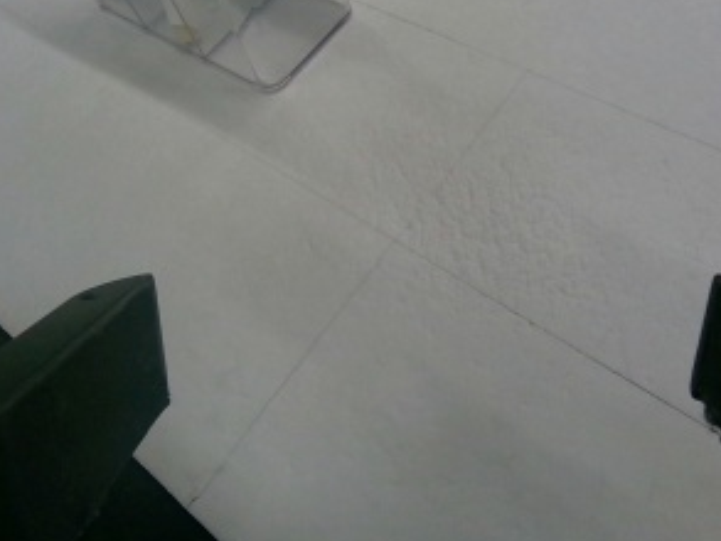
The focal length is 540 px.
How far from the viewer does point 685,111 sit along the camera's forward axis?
193 millimetres

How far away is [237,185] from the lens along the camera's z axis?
0.213m

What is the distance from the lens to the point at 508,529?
14.9cm

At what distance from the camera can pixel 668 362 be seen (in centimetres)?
15.9

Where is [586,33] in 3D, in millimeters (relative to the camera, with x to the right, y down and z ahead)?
(94, -98, 216)

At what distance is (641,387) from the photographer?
158mm

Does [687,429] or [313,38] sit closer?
[687,429]

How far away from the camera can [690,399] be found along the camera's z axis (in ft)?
0.505

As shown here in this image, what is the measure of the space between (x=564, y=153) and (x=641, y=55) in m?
0.057

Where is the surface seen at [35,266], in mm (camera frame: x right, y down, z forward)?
(-128, -2, 213)

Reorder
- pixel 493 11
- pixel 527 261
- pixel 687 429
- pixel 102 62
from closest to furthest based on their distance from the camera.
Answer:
1. pixel 687 429
2. pixel 527 261
3. pixel 493 11
4. pixel 102 62

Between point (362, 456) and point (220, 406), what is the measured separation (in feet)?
0.165

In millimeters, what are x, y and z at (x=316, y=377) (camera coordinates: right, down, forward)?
(-14, 35, 176)

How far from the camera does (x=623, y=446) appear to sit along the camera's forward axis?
0.152 metres

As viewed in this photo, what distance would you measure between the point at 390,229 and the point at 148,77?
0.141 metres

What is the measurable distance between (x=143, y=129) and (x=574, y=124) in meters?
0.179

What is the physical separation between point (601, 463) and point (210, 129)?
0.628 feet

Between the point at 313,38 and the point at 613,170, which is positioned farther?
the point at 313,38

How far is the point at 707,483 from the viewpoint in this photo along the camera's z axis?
14.5 centimetres

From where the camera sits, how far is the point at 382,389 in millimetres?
171

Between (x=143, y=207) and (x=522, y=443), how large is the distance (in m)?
0.166

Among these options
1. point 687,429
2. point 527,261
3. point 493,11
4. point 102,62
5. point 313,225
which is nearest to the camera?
point 687,429

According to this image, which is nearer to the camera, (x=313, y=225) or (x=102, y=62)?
(x=313, y=225)
